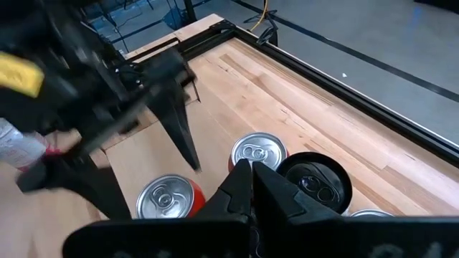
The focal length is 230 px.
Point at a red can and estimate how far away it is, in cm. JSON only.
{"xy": [171, 199], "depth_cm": 21.3}
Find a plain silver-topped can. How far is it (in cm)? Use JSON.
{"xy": [259, 147], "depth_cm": 23.6}
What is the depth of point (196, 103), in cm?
47.2
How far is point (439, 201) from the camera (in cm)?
33.3
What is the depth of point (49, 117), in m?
0.17
